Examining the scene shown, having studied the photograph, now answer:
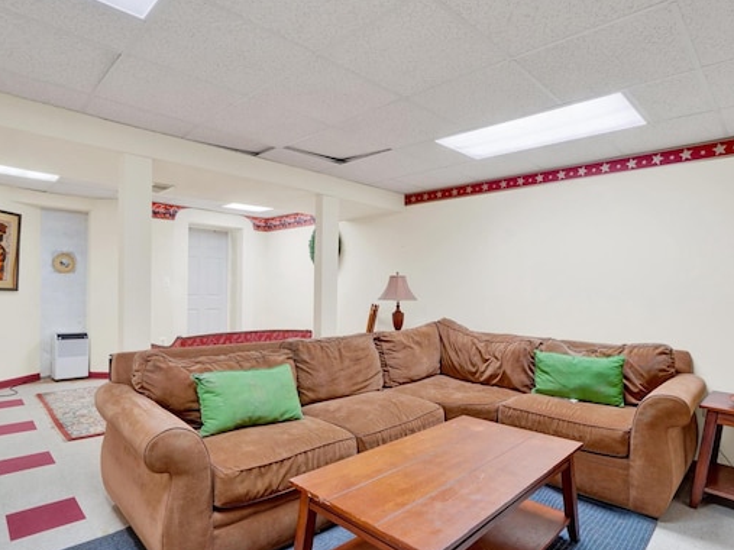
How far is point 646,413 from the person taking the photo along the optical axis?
7.70ft

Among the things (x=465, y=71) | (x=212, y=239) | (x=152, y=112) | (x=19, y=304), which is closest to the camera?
(x=465, y=71)

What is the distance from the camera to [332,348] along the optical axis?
307cm

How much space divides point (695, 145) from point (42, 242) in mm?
6699

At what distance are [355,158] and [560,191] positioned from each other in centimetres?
180

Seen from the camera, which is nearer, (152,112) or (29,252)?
(152,112)

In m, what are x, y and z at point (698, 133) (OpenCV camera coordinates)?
(2.21, -0.94, 2.86)

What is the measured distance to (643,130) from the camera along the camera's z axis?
284cm

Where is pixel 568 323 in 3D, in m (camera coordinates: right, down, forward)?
(1.72, 0.41, 3.66)

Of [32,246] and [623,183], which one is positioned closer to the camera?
[623,183]

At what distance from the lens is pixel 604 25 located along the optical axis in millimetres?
1722

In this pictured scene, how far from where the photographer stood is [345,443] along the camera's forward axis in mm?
2228

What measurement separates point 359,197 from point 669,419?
10.5ft

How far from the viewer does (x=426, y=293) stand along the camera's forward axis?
15.3 ft

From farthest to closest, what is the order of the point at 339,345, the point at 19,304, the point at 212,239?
the point at 212,239 > the point at 19,304 > the point at 339,345

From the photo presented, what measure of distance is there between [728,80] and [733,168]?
1.08m

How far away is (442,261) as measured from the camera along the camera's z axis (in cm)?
453

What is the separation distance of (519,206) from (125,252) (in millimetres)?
3268

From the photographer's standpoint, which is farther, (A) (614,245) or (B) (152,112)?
(A) (614,245)

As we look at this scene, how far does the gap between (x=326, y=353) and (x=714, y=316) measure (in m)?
2.71

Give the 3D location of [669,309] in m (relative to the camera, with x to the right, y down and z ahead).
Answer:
(2.23, 0.25, 3.16)

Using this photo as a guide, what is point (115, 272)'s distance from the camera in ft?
18.2

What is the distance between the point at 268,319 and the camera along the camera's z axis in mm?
6682
